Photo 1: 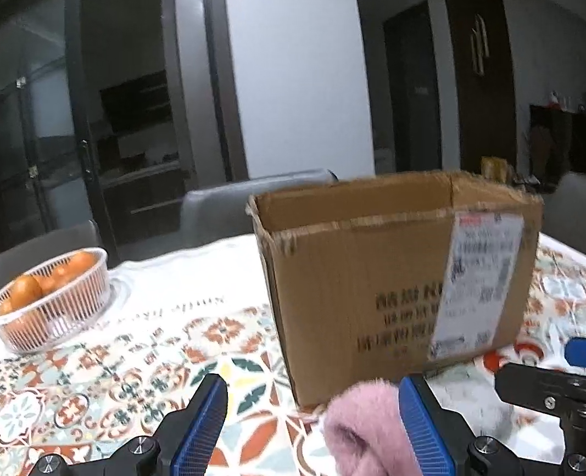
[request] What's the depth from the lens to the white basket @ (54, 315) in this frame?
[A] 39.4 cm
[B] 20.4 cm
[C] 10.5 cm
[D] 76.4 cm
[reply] A
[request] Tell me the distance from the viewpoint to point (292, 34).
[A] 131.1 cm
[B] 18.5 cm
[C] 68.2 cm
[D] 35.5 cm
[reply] A
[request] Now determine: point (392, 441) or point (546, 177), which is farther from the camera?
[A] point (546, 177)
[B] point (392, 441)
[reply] A
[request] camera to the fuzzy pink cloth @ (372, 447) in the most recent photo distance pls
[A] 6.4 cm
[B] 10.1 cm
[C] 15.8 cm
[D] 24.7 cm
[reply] C
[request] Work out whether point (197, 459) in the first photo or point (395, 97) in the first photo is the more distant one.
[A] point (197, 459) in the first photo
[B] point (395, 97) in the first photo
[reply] B
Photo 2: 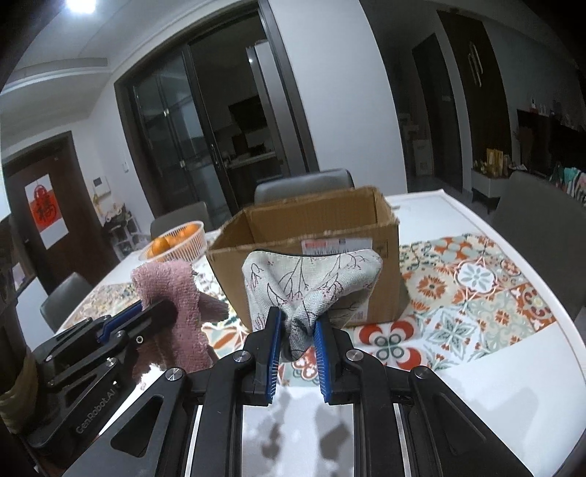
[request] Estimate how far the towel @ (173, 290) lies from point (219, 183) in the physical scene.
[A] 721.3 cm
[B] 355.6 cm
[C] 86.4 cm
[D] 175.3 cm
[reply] D
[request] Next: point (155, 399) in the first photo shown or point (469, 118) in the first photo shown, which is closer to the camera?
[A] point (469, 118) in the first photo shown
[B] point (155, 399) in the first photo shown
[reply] B
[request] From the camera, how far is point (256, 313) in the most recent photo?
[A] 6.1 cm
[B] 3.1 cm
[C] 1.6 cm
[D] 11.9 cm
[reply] D
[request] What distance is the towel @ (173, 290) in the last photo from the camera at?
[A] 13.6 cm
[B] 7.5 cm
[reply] A
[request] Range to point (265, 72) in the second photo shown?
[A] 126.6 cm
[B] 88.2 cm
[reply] A
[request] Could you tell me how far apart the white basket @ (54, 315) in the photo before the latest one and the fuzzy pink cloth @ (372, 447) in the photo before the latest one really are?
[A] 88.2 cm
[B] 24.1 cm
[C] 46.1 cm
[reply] C
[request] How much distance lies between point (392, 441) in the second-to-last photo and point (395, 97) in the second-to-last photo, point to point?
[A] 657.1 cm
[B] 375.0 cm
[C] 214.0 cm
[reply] B
